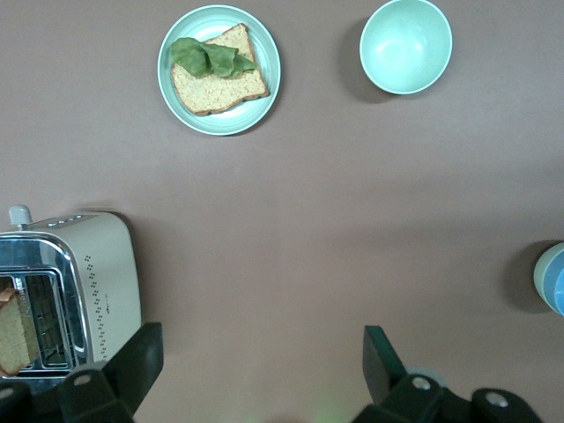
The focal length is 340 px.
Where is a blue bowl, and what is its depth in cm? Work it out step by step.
Pixel: (406, 40)
Endpoints: (359, 47), (451, 47)
Span in the image = 451 - 359 = 92 px
Real span: about 13.5 cm
Distance from the camera = focal length * real span / span in the image = 340 * 13.5 / 92 = 49.9 cm
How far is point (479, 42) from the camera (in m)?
0.549
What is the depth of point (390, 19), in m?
0.522
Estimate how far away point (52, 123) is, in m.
0.595
